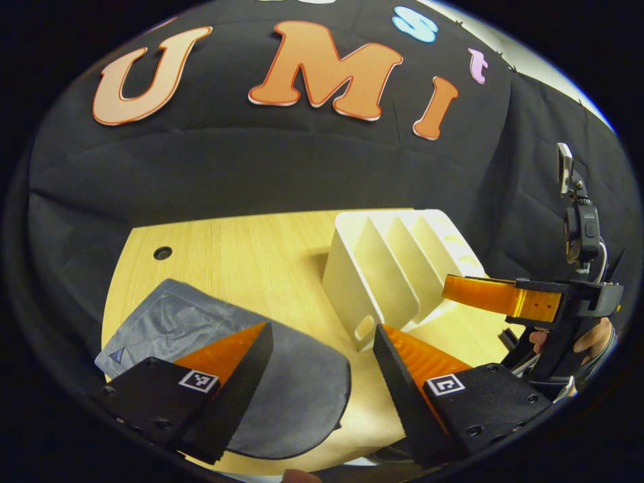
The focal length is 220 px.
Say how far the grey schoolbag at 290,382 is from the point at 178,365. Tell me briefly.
Straight line: 29.4 centimetres.
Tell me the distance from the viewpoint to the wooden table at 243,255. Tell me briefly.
I'd say 55.9 centimetres.
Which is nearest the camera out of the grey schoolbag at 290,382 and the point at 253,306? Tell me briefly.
Looks like the grey schoolbag at 290,382.
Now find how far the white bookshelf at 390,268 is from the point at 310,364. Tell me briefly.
The distance is about 25.0 centimetres.
